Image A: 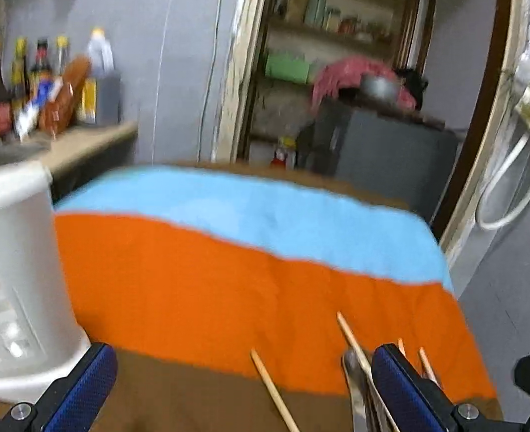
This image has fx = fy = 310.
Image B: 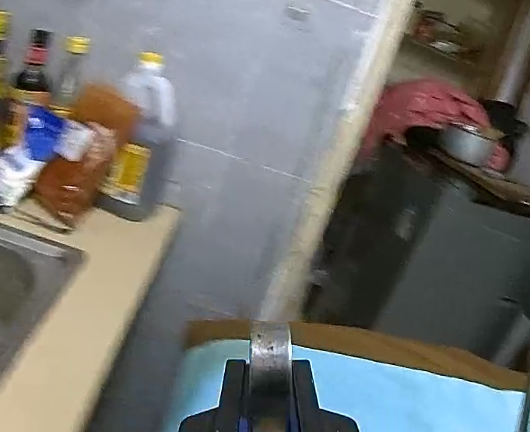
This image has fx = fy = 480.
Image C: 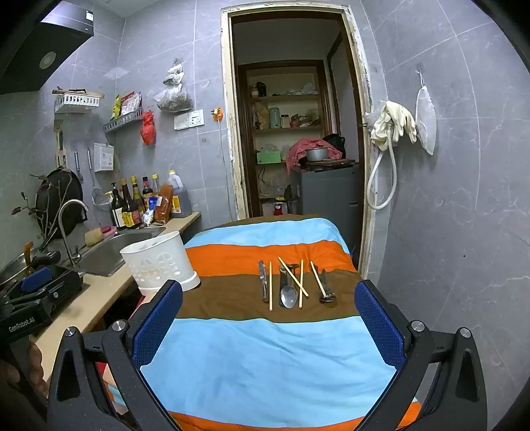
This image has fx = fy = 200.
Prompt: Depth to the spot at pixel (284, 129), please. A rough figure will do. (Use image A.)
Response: Close to 1932 mm.

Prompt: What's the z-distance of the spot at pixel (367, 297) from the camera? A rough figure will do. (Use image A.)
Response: 289 mm.

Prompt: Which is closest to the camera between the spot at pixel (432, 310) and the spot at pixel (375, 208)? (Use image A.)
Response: Closer: the spot at pixel (432, 310)

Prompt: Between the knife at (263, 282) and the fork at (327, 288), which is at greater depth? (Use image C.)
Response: the knife

